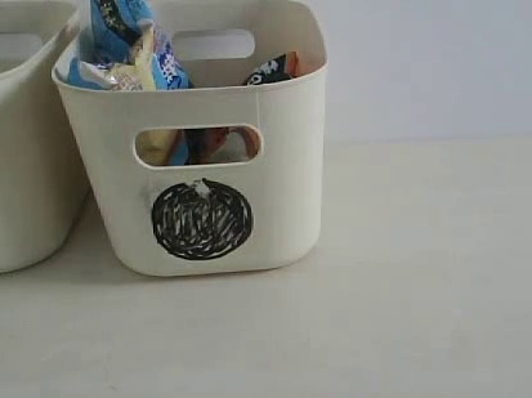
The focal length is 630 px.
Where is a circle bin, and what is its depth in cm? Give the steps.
Position in the image: (224, 218)
Edges: (79, 146), (322, 127)
Apparent span = √((322 - 79)² + (146 - 127)²) = 244 px
Physical span ≈ 15.6 cm
Depth = focal length · physical span / apparent span = 630 · 15.6 / 244 = 40.3 cm
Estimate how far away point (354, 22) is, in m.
0.601
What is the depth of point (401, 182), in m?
0.599
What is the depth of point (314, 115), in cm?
42.2
